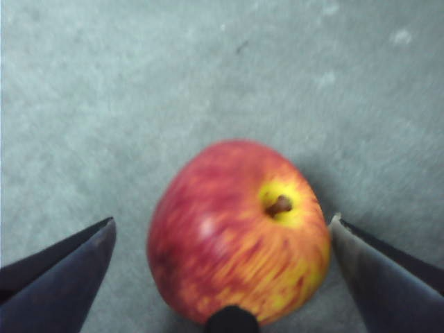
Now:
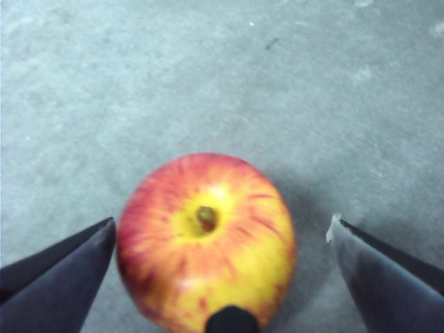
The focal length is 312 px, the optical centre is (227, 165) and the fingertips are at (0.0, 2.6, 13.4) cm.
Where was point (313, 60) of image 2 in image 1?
[280, 64]
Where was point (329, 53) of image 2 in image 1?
[296, 57]
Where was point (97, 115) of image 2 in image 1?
[65, 115]
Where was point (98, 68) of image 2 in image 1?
[68, 67]
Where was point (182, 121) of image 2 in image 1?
[151, 121]
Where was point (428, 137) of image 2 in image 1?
[385, 137]
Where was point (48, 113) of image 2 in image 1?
[15, 112]
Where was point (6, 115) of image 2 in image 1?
out of view
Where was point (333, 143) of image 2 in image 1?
[297, 144]
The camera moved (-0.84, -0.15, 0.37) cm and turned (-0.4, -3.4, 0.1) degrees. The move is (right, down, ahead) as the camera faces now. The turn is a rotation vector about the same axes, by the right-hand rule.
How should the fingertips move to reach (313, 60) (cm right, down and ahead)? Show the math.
Match in image 1: (280, 64)
Lens distortion: small, but the shift is too small to rely on once the turn is undone
Depth by eye ~ 23.2 cm
Right of the camera = (x - centre x) * depth / focal length = (313 - 227) * 23.2 / 312 = 6.4 cm
Down from the camera = (y - centre y) * depth / focal length = (60 - 165) * 23.2 / 312 = -7.8 cm
From the fingertips = (right, down, depth) - fingertips = (6.4, -7.8, 23.2) - (0.0, 2.6, 13.4) = (6.4, -10.4, 9.8) cm
Is that point where the fingertips would close? no
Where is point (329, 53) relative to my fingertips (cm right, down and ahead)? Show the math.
Match in image 1: (296, 57)
Lens distortion: small
With the camera's turn undone = (296, 57) rotated by (0.4, 3.4, -0.1) degrees = (316, 53)
Disparity in x = 316 - 329 = -13 px
Pixels from centre = 316 - 227 = 89 px
Depth = (focal length * move right - pixels from centre * move ahead) / disparity = (312 * (-0.84) - 89 * 0.37) / (-13) = (-262.08 - 32.93) / (-13) = -295.01 / (-13) = 22.7 cm
Right of the camera = (x - centre x) * depth / focal length = (329 - 227) * 22.7 / 312 = 7.4 cm
Down from the camera = (y - centre y) * depth / focal length = (53 - 165) * 22.7 / 312 = -8.1 cm
From the fingertips = (right, down, depth) - fingertips = (7.4, -8.1, 22.7) - (0.0, 2.6, 13.4) = (7.4, -10.7, 9.3) cm
Is that point where the fingertips would close? no
